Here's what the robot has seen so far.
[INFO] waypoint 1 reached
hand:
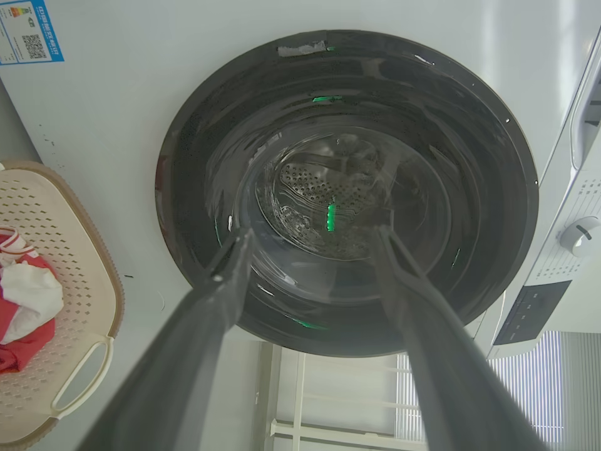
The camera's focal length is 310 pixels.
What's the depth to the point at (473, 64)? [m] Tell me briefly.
Its depth is about 0.302 metres.
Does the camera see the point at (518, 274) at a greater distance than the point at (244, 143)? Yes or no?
Yes
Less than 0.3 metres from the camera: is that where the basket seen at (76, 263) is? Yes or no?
No
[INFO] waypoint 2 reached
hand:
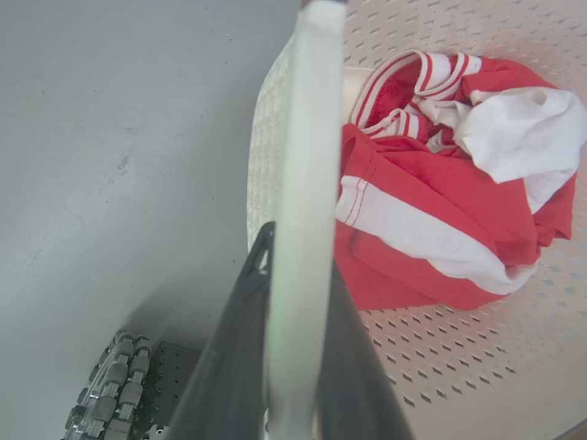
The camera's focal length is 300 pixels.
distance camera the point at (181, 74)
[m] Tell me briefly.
Estimated at 0.351 metres.
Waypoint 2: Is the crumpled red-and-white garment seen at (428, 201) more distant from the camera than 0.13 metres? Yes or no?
Yes
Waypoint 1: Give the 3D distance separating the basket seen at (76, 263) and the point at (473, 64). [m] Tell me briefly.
I'd say 0.592 metres.
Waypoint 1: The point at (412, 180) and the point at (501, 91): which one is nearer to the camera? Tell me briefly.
The point at (501, 91), it seems.
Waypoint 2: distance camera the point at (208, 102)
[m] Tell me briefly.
Its depth is about 0.364 metres.
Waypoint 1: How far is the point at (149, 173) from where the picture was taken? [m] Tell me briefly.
0.456 metres from the camera.
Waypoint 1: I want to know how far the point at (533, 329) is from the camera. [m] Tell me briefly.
Around 0.567 metres.
